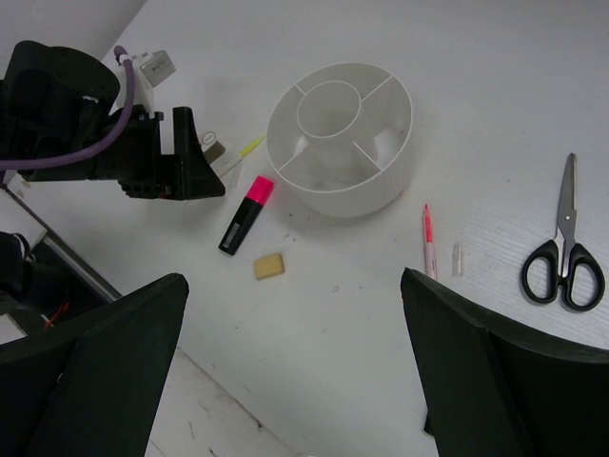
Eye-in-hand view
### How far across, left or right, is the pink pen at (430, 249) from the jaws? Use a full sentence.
To line the gripper up with the pink pen at (430, 249), it needs to move 13.3 centimetres right.

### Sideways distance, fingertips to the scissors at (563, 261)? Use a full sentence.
Centering the tool tip on the scissors at (563, 261) calls for a sideways translation of 24.1 centimetres right.

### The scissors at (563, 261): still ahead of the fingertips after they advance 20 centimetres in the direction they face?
No

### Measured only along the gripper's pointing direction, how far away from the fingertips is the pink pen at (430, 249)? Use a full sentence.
In the gripper's forward direction, the gap from the tips to the pink pen at (430, 249) measures 15.1 centimetres.

